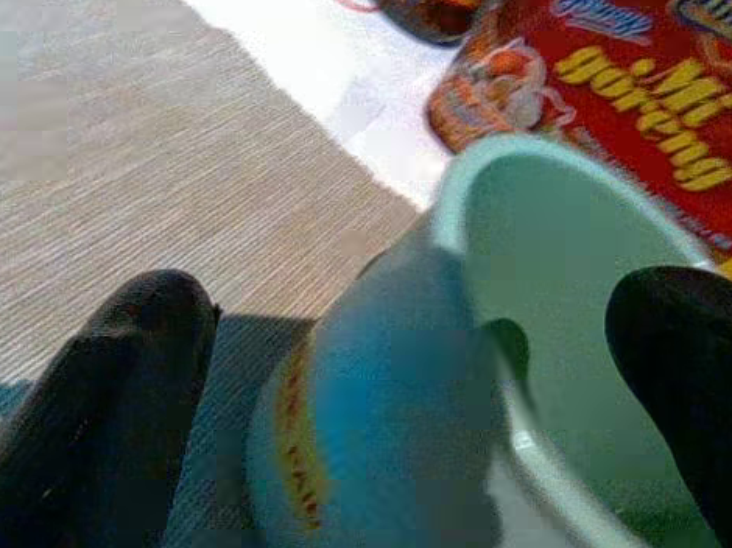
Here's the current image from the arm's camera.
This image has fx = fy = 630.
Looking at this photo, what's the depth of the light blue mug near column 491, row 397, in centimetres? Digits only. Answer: 8
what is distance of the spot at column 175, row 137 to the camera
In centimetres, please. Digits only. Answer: 18
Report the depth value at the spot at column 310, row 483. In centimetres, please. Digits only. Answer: 11
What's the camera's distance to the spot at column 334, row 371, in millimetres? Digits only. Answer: 110
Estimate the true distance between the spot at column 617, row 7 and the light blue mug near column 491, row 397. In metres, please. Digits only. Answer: 0.17
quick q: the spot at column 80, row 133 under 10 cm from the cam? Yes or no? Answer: No.
